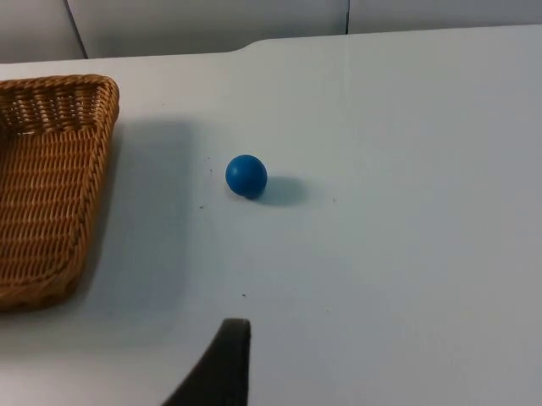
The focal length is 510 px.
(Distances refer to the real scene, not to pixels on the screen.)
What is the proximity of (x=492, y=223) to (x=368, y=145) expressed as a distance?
6.20 inches

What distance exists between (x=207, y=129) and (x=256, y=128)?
59mm

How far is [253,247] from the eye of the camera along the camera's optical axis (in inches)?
19.30

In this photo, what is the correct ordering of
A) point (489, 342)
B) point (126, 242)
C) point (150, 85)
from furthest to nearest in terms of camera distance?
1. point (150, 85)
2. point (126, 242)
3. point (489, 342)

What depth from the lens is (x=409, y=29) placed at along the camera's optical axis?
0.77 metres

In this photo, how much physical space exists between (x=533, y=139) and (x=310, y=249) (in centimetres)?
28.8

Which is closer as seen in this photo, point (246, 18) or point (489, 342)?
point (489, 342)

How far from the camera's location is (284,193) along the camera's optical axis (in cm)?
53.6

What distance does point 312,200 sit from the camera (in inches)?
20.74

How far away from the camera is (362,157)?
566 millimetres

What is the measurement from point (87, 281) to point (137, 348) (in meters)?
0.09

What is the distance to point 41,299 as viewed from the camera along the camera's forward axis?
452 mm

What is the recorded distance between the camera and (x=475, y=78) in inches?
25.70

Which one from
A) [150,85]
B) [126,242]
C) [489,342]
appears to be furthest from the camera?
[150,85]

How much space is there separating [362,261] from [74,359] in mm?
259

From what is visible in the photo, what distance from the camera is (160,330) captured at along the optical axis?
0.44 metres

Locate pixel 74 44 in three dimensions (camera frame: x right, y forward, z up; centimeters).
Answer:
(-29.4, 78.4, 26.2)

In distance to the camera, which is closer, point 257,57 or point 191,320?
point 191,320

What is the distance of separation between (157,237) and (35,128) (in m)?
0.23

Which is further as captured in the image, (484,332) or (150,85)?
(150,85)

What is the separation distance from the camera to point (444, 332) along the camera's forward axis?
0.42 m

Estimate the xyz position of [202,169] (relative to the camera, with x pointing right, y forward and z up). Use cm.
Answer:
(-7.4, 56.8, 5.3)

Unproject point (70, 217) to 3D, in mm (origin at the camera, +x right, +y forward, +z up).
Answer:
(-198, 516, 0)
